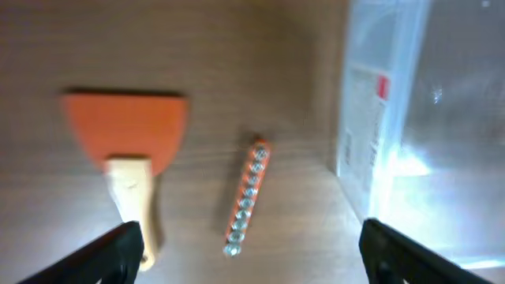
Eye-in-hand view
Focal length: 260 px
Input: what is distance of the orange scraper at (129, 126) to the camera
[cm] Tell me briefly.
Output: Seen from the camera, the orange scraper at (129, 126) lies at a depth of 21.7 centimetres.
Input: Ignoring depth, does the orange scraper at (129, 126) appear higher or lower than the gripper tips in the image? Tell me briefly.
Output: The orange scraper at (129, 126) is higher in the image.
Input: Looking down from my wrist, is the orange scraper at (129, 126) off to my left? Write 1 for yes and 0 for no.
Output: 1
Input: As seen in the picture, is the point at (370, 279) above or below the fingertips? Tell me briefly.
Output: The point at (370, 279) appears below the fingertips in the picture.
